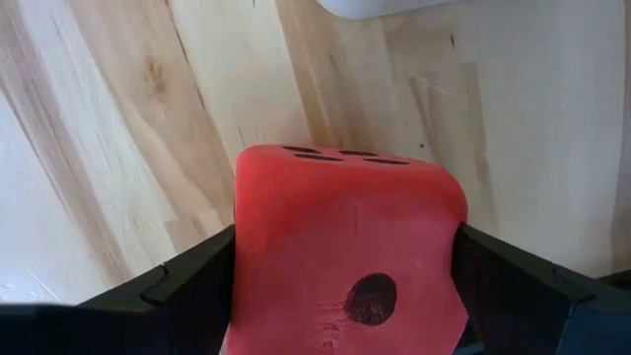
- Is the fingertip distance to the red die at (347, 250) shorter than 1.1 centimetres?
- no
